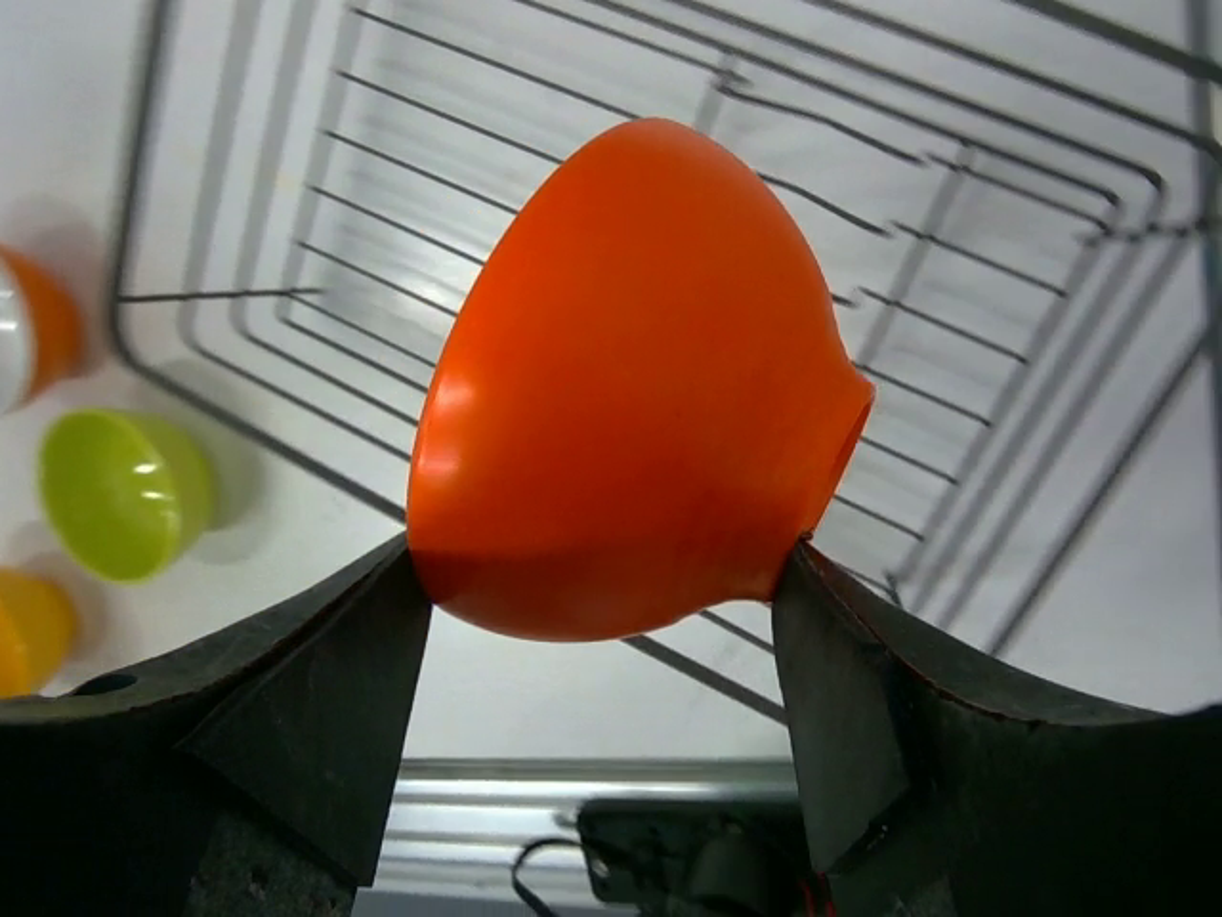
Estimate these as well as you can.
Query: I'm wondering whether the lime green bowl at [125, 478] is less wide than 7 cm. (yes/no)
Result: No.
